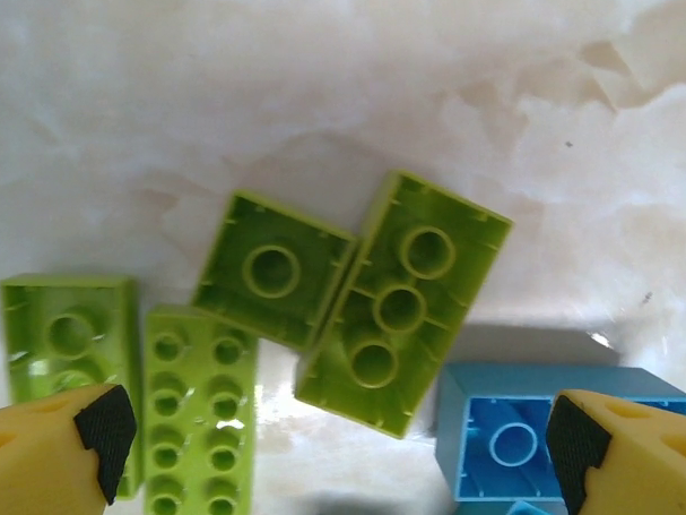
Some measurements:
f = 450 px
Q1. Which side of the small green lego at (200, 361), right or left, should a spoon go if it must sit between the small green lego at (200, 361) and the blue lego at (492, 452) in the picture?
A1. right

Q2. If you push the blue lego at (492, 452) sideways from its left side, as seen from the camera, does it move away from the gripper or toward the gripper?
A2. away from the gripper

Q3. Switching this landscape shot to portrait by rotating it 90 degrees to the left, is the green brick at (431, 243) above or below the small green lego at (200, 361)?
A3. above

